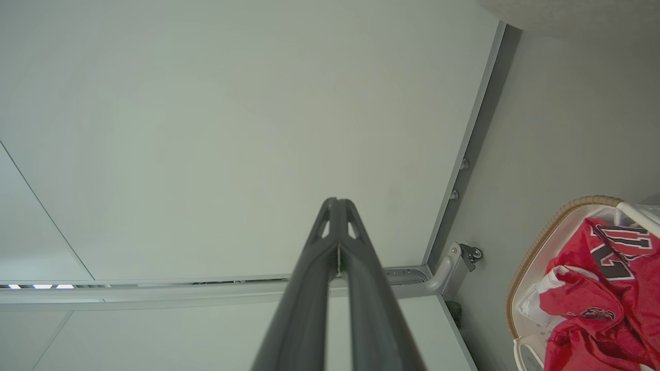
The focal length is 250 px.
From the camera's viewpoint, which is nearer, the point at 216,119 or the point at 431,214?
the point at 216,119

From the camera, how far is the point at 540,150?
1.745 ft

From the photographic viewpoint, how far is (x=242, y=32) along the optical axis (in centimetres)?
51.8

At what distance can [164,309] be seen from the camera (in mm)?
725

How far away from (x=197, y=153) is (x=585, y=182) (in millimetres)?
830

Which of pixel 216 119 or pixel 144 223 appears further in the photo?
pixel 144 223

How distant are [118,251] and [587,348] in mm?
1084

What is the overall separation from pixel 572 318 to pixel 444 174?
0.456 metres

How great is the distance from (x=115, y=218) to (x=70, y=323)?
1.040 feet

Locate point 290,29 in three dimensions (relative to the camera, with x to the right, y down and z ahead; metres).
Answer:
(-0.082, -0.327, 0.523)

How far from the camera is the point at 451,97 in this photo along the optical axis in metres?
0.620

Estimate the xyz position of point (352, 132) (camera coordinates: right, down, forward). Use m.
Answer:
(0.060, -0.136, 0.653)

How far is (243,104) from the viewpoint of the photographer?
593mm

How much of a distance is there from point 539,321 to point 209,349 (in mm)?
744

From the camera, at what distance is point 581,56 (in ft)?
1.430

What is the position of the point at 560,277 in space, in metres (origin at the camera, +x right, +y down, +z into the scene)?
(0.292, 0.118, 0.308)

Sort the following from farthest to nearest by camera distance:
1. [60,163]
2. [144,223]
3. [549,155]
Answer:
1. [144,223]
2. [60,163]
3. [549,155]

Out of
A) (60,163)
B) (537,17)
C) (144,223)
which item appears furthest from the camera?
(144,223)

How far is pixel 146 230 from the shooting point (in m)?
0.738

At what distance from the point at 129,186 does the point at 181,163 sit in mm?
163

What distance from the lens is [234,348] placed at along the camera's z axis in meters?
0.658

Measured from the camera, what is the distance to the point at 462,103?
0.630 metres
